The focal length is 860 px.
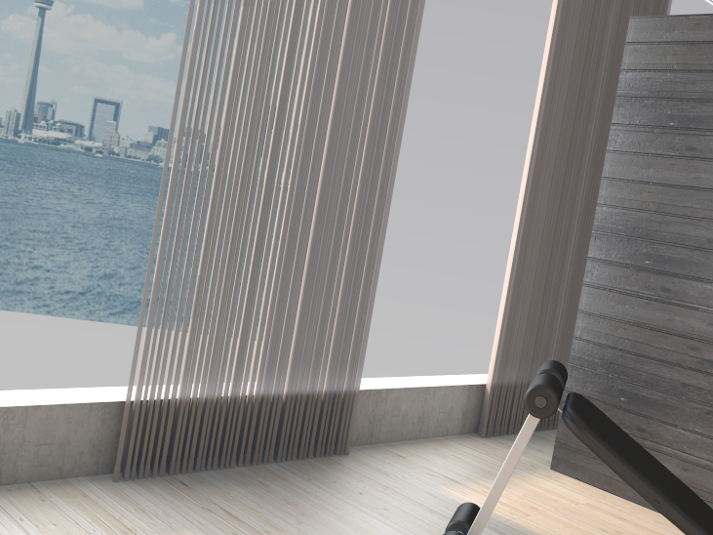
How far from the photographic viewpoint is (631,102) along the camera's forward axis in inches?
152

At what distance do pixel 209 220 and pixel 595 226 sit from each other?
184cm

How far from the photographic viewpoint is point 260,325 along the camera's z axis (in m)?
3.38

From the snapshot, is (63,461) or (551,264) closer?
(63,461)

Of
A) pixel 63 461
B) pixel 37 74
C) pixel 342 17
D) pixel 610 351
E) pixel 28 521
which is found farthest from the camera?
pixel 37 74

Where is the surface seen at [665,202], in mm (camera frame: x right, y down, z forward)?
(1355, -284, 3722)

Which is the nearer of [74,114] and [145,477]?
[145,477]

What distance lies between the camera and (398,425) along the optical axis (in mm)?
4113

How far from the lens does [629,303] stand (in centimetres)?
382

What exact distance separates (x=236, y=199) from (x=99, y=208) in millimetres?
29718

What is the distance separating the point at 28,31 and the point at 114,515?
1218 inches

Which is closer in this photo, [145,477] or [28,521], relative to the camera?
[28,521]

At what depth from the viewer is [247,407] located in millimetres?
3411

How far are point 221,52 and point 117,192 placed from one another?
2980 cm

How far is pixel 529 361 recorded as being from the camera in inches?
182

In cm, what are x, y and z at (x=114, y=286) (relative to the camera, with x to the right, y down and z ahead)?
(-878, 68, 3200)

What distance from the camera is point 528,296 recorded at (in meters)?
4.51

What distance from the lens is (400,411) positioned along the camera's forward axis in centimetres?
411

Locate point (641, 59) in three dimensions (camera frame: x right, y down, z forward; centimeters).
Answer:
(130, -95, 385)

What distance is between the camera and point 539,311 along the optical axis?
460 cm

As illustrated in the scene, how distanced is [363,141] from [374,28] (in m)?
0.46

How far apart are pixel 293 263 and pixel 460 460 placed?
1.29m

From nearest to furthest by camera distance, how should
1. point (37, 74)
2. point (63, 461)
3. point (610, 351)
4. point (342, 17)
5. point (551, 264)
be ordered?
point (63, 461) < point (342, 17) < point (610, 351) < point (551, 264) < point (37, 74)
